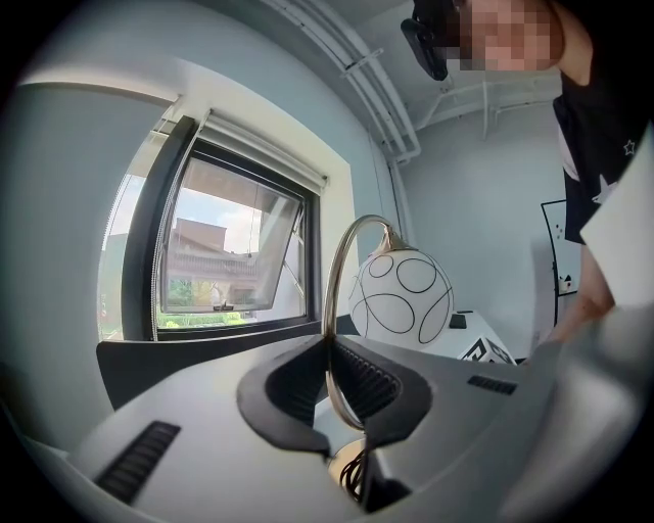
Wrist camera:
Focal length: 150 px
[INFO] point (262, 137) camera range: 55.5 cm
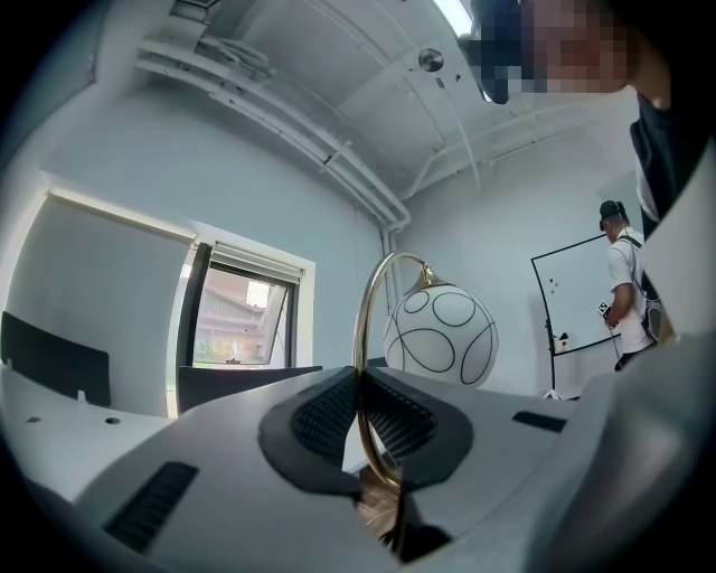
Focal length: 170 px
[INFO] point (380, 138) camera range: 164.9 cm
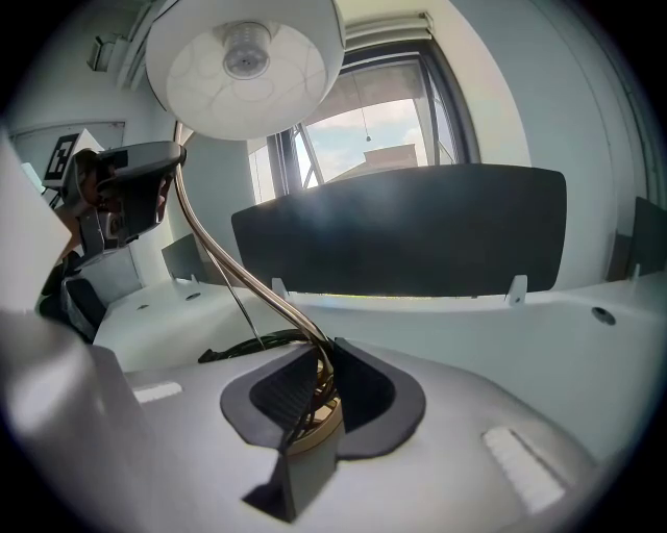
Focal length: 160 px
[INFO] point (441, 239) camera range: 23.4 cm
